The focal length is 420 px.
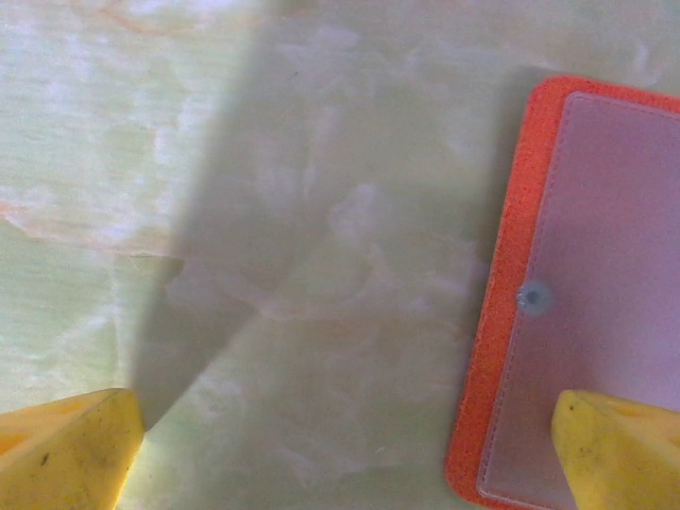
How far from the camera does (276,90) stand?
0.322 ft

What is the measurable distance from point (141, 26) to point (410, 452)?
11.9cm

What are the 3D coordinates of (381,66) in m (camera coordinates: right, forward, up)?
(0.010, 0.100, 0.045)

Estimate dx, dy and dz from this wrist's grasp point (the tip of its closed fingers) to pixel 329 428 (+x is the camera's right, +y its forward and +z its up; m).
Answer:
(-0.003, 0.003, -0.011)

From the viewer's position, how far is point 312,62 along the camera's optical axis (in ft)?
0.33

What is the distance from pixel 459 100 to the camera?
4.01 inches

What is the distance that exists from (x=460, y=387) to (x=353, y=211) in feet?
0.16

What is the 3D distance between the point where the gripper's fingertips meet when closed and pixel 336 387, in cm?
0.4

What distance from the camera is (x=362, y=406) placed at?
9.9 centimetres

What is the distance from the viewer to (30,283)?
93 millimetres

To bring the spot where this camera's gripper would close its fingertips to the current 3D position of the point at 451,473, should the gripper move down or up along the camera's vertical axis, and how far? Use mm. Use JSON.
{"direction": "down", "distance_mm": 23}

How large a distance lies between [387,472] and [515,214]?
0.07 meters

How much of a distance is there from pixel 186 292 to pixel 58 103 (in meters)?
0.05

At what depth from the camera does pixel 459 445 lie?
99 mm

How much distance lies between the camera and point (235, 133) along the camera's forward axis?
0.10 meters

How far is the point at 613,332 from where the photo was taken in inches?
3.91

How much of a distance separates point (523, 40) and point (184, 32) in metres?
0.08

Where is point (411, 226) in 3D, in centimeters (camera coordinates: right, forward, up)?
(1.7, 10.0, 0.7)

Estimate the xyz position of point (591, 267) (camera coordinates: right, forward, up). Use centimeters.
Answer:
(5.9, 9.8, -0.3)

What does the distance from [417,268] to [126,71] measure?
82mm

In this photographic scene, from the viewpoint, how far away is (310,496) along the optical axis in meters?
0.10

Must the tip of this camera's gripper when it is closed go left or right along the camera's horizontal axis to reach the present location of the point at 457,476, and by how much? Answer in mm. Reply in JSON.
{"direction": "right", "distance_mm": 27}
